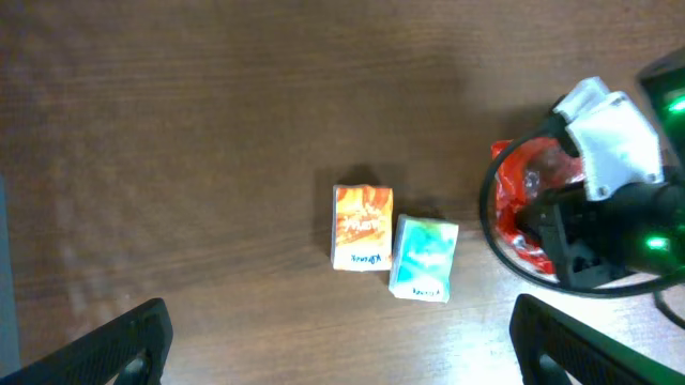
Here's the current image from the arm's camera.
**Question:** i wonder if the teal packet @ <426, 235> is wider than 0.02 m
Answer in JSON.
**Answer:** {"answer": true}

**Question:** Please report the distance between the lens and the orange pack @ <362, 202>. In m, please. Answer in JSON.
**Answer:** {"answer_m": 0.307}

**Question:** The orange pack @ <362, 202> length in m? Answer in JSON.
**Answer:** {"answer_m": 0.075}

